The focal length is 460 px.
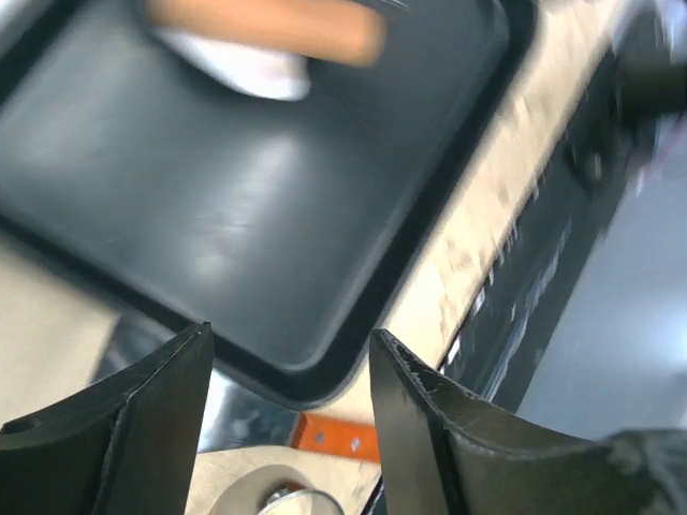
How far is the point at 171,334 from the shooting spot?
0.223 m

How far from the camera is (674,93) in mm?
398

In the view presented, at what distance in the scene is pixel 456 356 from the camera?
358 mm

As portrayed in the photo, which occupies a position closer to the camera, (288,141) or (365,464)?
(288,141)

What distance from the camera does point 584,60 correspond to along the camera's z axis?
41.7 centimetres

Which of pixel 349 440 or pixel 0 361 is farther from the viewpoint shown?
pixel 349 440

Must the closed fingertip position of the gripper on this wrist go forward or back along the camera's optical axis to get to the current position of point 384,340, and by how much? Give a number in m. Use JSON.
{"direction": "back", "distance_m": 0.020}

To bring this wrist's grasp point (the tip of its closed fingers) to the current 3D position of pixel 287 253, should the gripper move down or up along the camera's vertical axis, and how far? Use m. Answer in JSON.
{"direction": "up", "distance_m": 0.028}

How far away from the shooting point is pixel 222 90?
236mm

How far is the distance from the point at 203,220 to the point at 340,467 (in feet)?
0.619

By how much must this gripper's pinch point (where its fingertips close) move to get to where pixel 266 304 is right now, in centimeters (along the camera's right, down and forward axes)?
(-2.7, 0.1, 11.7)

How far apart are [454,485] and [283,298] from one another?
21.3cm

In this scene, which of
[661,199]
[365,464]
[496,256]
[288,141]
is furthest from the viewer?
[661,199]

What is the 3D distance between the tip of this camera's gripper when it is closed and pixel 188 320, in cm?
11.1

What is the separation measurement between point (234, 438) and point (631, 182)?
0.441m

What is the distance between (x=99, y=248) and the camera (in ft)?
0.689

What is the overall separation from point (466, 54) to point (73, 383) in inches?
12.59

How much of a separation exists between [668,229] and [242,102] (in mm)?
501

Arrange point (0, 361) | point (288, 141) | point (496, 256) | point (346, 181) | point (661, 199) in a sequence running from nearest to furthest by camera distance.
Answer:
point (0, 361)
point (288, 141)
point (346, 181)
point (496, 256)
point (661, 199)

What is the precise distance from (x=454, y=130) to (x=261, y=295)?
7.17 inches

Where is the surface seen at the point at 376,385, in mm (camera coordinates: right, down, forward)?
(9, 36, 129)

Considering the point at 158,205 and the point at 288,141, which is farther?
the point at 288,141

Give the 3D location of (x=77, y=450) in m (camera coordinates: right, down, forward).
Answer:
(-0.036, 0.026, 0.059)

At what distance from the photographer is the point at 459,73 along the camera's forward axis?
0.330 meters

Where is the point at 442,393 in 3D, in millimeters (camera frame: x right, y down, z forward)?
(19, 27, 92)

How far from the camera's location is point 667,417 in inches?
22.76

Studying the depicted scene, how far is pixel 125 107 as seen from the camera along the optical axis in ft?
0.690
